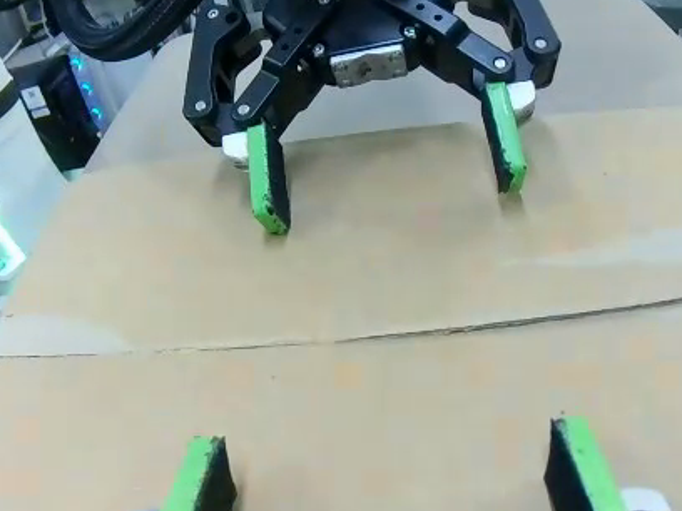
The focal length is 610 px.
What's the depth of the point at <488, 366> in this frame, in meters?
0.171 m.
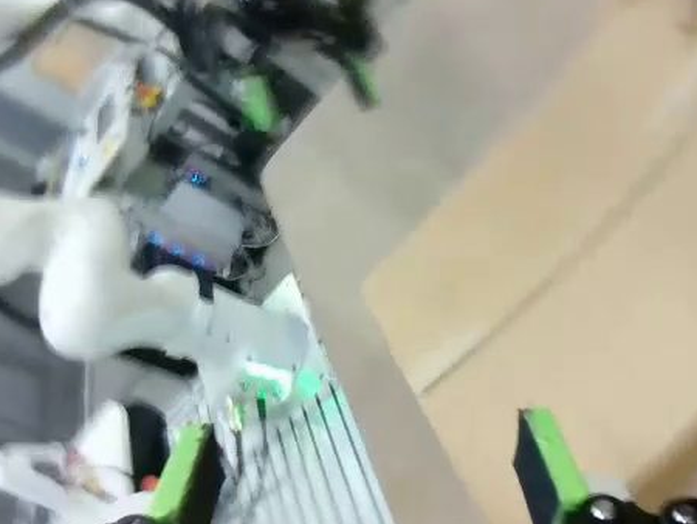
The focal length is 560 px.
What's the depth of the point at <141, 458> in this frame, in meters?
1.117 m.
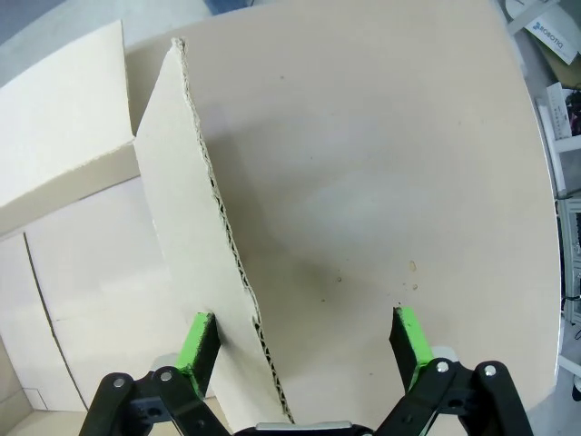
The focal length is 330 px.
What's the depth of the point at <501, 250> in this frame, in meters?
0.325 m.
